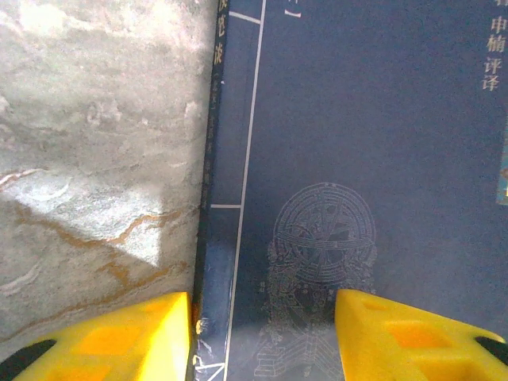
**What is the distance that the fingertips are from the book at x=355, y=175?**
about 2.0 inches

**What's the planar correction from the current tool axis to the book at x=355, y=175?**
1.1 inches to the right and 1.3 inches up

